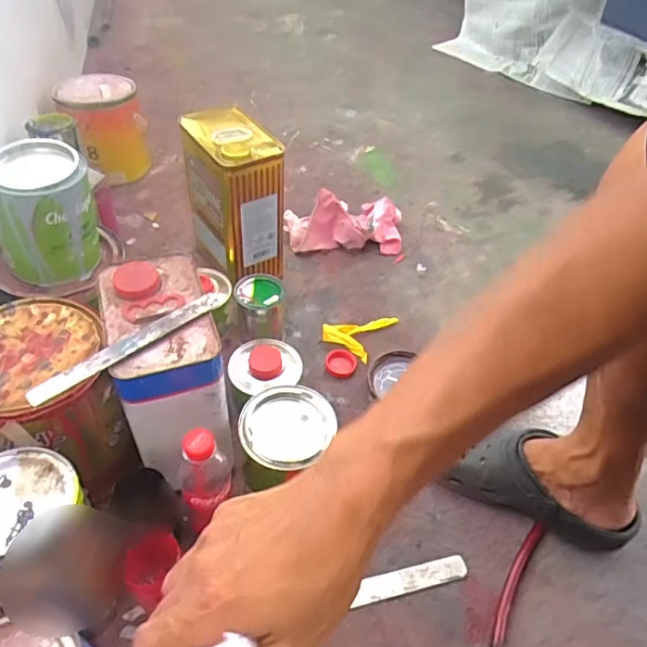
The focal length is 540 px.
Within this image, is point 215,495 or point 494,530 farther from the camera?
point 494,530

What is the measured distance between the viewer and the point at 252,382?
743 mm

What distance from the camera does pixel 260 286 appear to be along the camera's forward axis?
0.831m

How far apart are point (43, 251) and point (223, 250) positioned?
320 millimetres

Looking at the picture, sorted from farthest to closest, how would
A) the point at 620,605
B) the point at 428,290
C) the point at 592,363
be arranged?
the point at 428,290, the point at 620,605, the point at 592,363

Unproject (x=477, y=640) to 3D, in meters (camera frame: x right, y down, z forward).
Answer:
(0.168, 0.346, 0.588)

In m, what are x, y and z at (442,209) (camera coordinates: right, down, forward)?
(0.255, -0.243, 1.155)

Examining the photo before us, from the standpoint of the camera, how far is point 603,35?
4.605 feet

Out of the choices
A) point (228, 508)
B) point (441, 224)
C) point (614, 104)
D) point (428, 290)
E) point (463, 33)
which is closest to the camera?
point (228, 508)

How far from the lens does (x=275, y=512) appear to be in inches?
11.59

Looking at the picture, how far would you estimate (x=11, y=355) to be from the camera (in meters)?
0.579

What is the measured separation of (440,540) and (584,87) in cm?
136.4

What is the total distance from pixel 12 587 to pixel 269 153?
2.075 ft

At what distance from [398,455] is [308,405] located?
0.363 m

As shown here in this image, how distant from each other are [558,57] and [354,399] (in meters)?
1.289

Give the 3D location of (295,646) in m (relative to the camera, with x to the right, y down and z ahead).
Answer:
(-0.014, 0.160, 0.267)

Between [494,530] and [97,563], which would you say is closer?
[97,563]

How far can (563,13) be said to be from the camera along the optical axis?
1526 millimetres

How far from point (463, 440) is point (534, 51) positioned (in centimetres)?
172.8

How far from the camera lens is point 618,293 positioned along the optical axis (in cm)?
26.2

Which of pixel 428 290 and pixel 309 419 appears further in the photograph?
pixel 428 290

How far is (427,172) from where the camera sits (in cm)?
126.0

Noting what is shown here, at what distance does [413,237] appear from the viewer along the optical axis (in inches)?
42.78
